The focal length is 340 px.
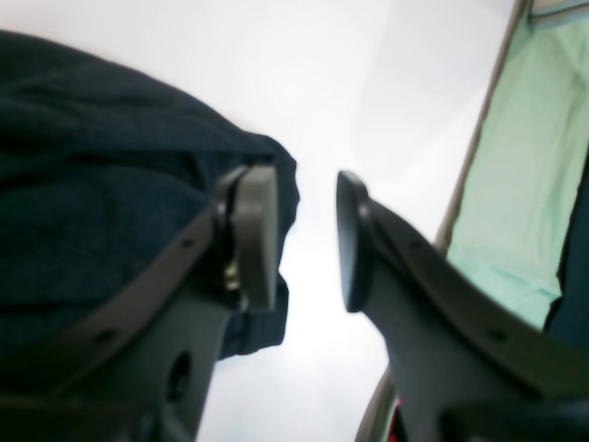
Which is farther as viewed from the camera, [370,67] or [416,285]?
[370,67]

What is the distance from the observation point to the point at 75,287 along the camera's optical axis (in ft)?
0.494

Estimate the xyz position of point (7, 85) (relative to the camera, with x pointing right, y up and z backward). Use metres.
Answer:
(-0.111, 0.053, -0.132)

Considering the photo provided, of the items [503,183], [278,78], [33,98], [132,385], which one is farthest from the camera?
[503,183]

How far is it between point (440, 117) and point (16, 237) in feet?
0.953

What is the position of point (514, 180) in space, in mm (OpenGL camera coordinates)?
(240, 44, -359)

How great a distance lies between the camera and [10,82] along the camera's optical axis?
132 mm

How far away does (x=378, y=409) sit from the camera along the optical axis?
0.282 meters

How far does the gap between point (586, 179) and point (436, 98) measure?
36.9 cm

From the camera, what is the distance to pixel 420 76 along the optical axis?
0.852ft

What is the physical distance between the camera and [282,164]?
20.2 centimetres

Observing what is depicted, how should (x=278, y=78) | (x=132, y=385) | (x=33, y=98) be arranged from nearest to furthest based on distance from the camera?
1. (x=132, y=385)
2. (x=33, y=98)
3. (x=278, y=78)

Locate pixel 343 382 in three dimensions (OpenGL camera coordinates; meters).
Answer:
(0.038, -0.124, -0.257)

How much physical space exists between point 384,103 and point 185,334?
0.727 ft

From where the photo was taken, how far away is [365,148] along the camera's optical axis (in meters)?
0.239

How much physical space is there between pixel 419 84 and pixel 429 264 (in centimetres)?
23.6

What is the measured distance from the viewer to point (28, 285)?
14.1 cm

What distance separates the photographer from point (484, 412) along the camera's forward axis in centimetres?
4.2

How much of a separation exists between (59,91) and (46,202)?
4.6 centimetres

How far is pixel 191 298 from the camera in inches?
2.90

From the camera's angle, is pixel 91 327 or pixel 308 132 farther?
pixel 308 132

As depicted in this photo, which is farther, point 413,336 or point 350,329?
point 350,329

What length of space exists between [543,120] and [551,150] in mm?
47
